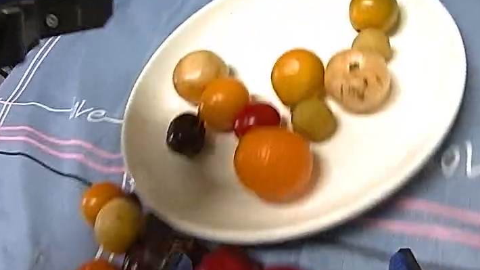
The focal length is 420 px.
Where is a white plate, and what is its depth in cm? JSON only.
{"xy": [292, 9], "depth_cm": 35.2}
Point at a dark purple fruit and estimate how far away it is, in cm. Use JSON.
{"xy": [187, 130], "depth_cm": 28.6}
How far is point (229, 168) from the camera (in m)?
0.285
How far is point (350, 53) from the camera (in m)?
0.267
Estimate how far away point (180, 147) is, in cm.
28.6
